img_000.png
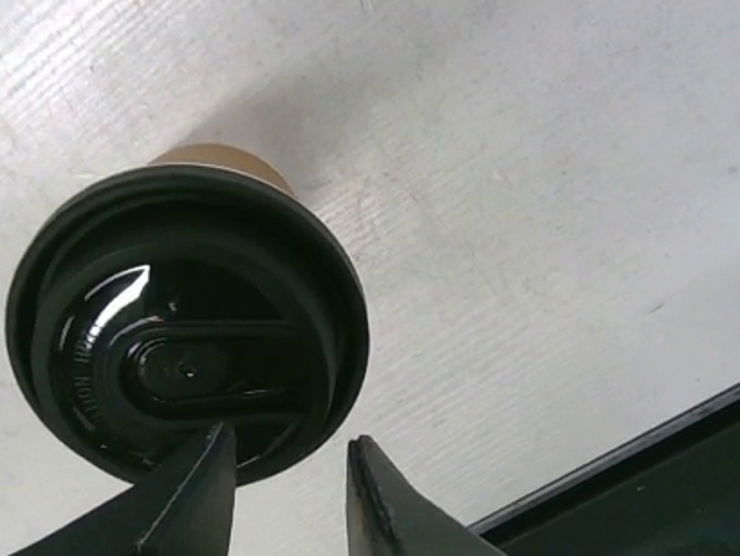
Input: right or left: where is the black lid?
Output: left
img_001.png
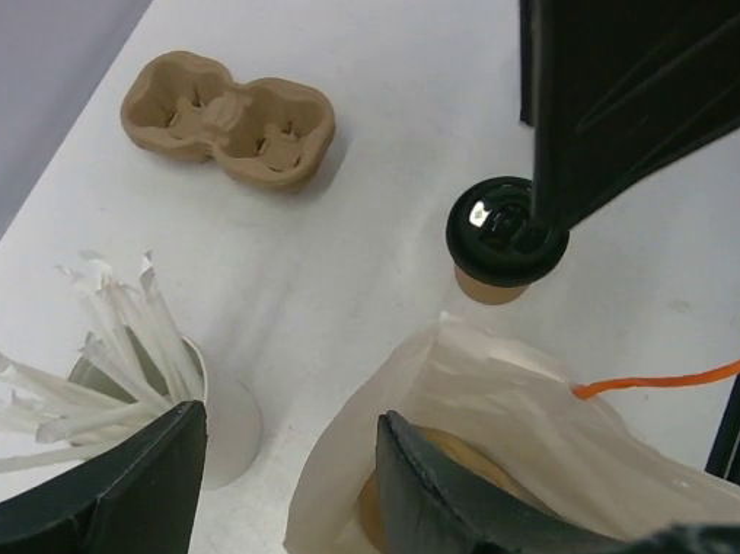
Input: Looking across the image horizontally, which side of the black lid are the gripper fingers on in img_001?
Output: left
